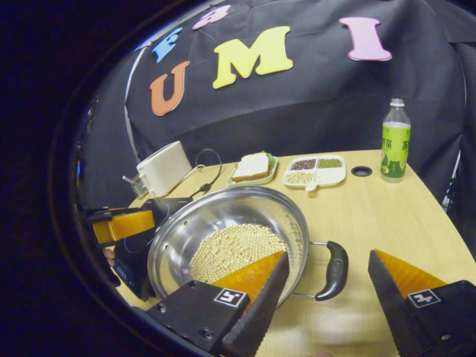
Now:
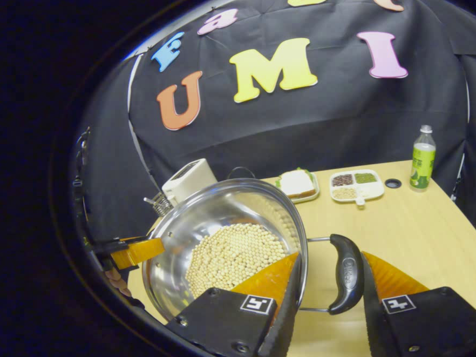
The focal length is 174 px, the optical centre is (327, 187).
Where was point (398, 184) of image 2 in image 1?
[367, 172]
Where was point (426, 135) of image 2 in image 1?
[396, 110]
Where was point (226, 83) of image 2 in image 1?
[208, 70]
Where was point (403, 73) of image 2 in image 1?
[386, 56]
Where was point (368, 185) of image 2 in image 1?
[329, 170]
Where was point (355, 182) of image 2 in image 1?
[316, 167]
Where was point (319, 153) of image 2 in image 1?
[292, 139]
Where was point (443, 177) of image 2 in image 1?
[434, 175]
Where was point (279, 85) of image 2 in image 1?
[255, 70]
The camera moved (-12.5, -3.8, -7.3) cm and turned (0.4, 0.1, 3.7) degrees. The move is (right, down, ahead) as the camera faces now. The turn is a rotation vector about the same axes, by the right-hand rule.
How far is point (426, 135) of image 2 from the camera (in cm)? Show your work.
Match in image 1: (396, 110)
Lens distortion: too large to triangulate
Depth ≈ 38.2 cm
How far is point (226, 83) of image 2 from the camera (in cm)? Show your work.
Match in image 1: (208, 70)
Lens distortion: too large to triangulate
Depth ≈ 52.6 cm
